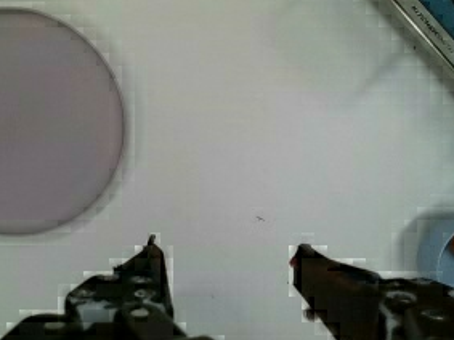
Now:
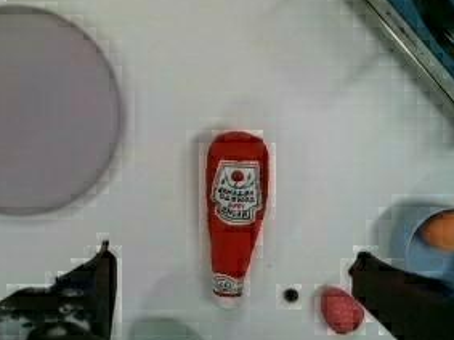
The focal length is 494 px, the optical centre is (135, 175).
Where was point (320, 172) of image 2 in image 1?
[340, 179]
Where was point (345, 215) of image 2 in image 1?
[368, 227]
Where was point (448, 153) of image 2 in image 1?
out of view
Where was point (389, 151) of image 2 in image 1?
[415, 157]
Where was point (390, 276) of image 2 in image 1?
on the gripper
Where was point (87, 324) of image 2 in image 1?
on the gripper
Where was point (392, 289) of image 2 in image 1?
on the gripper
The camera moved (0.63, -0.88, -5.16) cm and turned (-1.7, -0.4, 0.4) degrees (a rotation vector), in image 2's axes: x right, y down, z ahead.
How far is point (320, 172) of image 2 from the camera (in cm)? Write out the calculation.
Match in image 1: (340, 179)
Lens distortion: small
Corrected for the turn = (340, 179) rotated by (1.7, 0.4, -0.4) degrees = (344, 163)
Parallax in x = 344 - 320 = 24 px
Pixels from centre = 344 - 135 = 209 px
Depth = (focal length · move right - pixels from centre · move ahead) / parallax = (494 · 0.63 - 209 · (-5.16)) / 24 = (311.22 - (-1078.44)) / 24 = 1389.66 / 24 = 57.9 cm
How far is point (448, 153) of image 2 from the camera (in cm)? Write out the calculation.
Match in image 1: out of view, so can't triangulate
Depth ≈ 58.6 cm
